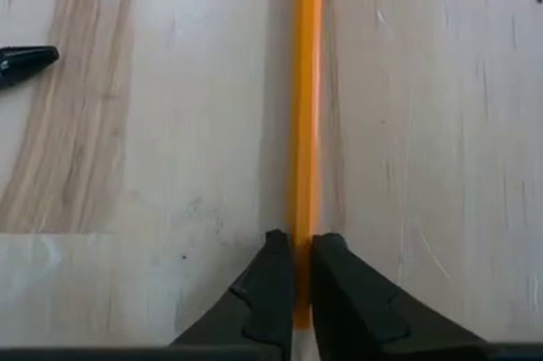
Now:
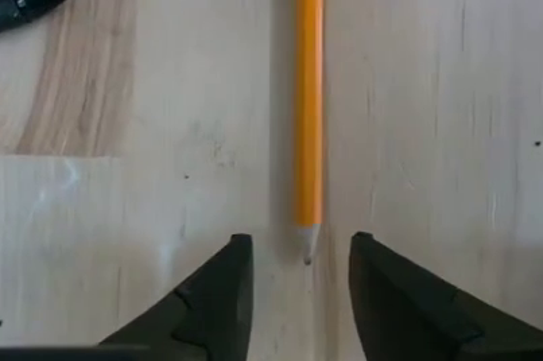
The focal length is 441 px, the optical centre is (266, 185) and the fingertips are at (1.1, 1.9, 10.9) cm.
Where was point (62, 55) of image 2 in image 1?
[47, 121]
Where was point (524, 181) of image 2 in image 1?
out of view
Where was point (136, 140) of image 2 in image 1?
[127, 216]
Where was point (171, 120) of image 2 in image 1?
[167, 194]
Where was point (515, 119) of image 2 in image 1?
out of view
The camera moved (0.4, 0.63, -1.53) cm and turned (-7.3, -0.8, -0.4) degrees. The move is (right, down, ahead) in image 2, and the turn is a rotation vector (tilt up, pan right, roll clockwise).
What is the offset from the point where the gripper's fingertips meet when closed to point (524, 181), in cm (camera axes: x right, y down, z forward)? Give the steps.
Match in image 1: out of view, so can't triangulate
Depth ~ 13.4 cm
Right of the camera = (x - centre x) * depth / focal length = (524 - 266) * 13.4 / 441 = 7.8 cm
Down from the camera = (y - centre y) * depth / focal length = (181 - 185) * 13.4 / 441 = -0.1 cm
Offset = (right, down, depth) - fingertips = (7.8, -0.1, 13.4) - (1.1, 1.9, 10.9) = (6.7, -2.0, 2.5) cm
Between the fingers? no
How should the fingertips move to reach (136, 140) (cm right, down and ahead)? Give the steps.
Match in image 1: (127, 216)
Lens distortion: small
Without the rotation = (127, 216) rotated by (7.3, 0.8, 0.4) degrees = (134, 159)
Shift in y = 159 - 140 = 19 px
Pixels from centre = 159 - 185 = -26 px
Depth = (focal length * move down - pixels from centre * move ahead) / shift = (441 * 0.63 - (-26) * (-1.53)) / 19 = (277.83 - 39.78) / 19 = 238.05 / 19 = 12.5 cm
Right of the camera = (x - centre x) * depth / focal length = (136 - 266) * 12.5 / 441 = -3.7 cm
Down from the camera = (y - centre y) * depth / focal length = (140 - 185) * 12.5 / 441 = -1.3 cm
Offset = (right, down, depth) - fingertips = (-3.7, -1.3, 12.5) - (1.1, 1.9, 10.9) = (-4.8, -3.2, 1.6) cm
Between the fingers? no
